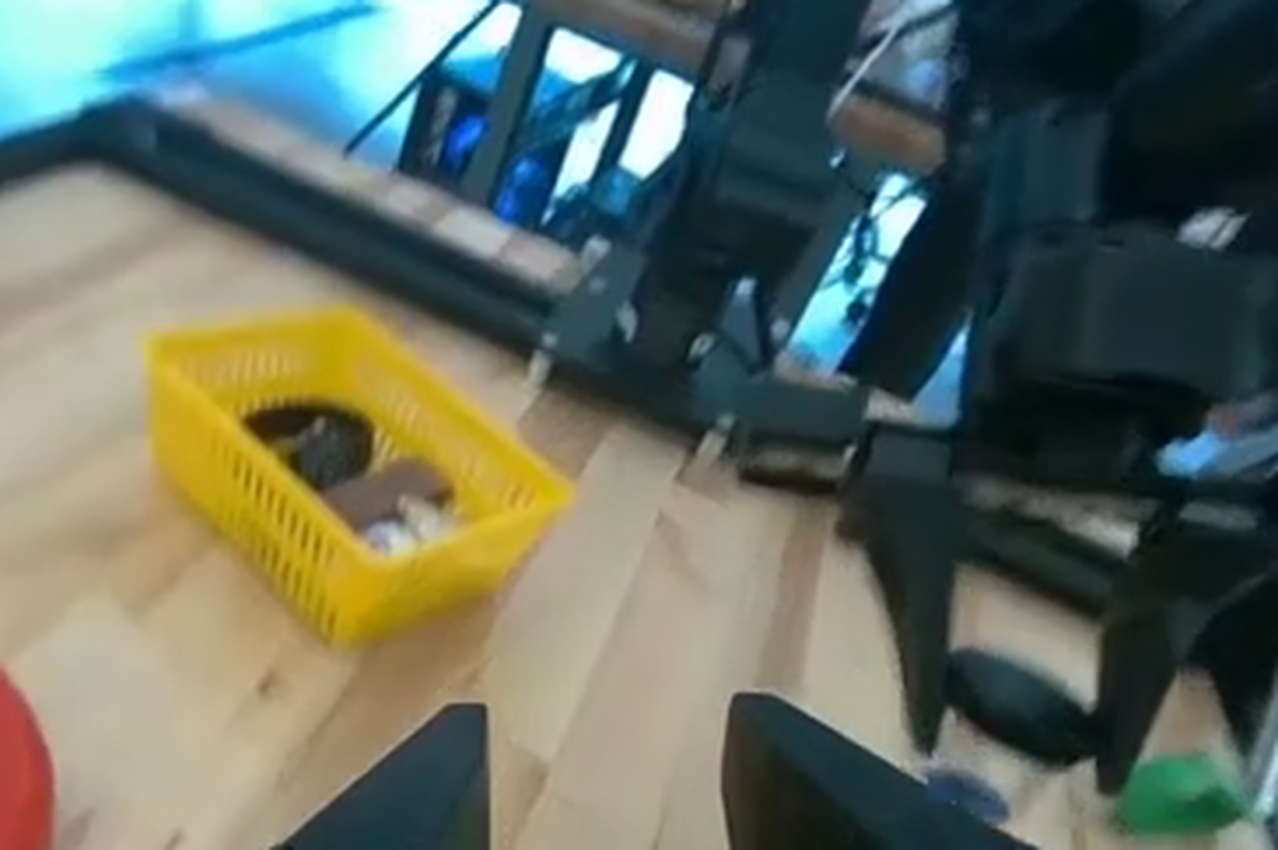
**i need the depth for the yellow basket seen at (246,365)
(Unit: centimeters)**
48.9 cm.

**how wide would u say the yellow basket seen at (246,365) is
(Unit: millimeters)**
158 mm.

